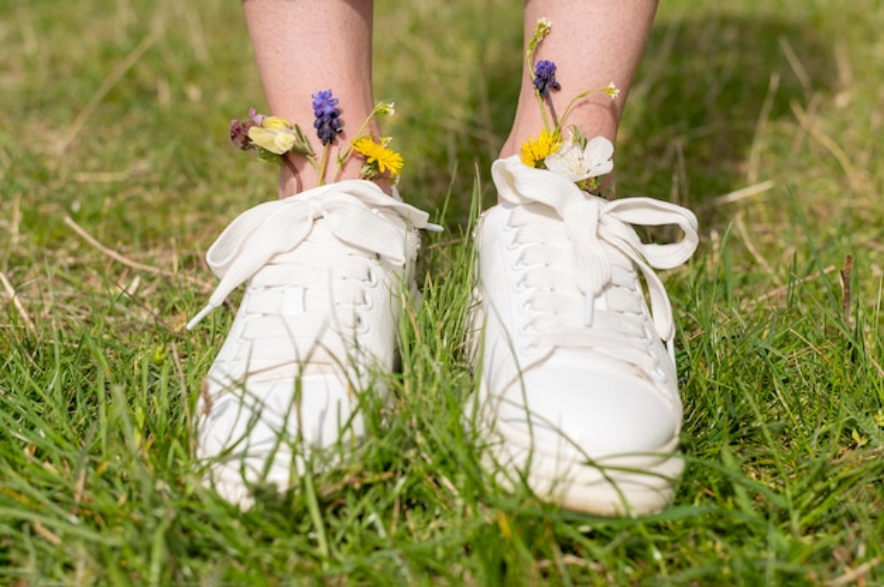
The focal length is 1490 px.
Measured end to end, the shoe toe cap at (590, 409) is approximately 3.5 in.
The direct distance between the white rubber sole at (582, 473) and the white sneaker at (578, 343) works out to 3.2 in.
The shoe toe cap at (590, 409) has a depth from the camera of 29.2 in.
